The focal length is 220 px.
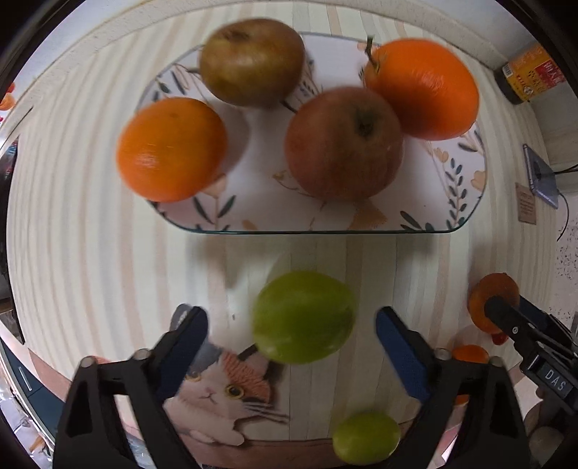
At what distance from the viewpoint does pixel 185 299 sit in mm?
145

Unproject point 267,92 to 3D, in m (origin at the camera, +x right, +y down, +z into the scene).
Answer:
(-0.013, -0.084, 0.101)

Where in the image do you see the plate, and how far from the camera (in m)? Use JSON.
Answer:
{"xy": [466, 201], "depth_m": 0.127}

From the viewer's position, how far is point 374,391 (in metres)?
0.156

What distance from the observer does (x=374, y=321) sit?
5.99 inches

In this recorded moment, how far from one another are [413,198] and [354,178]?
0.077 metres

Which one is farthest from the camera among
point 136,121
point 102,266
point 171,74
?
point 102,266

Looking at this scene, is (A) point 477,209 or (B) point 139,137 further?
(A) point 477,209

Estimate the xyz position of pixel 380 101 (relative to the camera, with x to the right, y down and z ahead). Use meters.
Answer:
(0.040, -0.064, 0.078)

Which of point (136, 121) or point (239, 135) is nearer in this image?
point (136, 121)

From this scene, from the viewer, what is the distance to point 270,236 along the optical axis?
0.476 feet

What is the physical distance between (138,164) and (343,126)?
0.093 m

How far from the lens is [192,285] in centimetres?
14.5

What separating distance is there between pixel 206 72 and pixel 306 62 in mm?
85

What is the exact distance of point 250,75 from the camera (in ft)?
0.286

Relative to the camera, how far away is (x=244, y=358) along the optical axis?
149 mm

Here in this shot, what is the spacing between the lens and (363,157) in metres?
0.082

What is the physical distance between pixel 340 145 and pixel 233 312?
4.92 inches
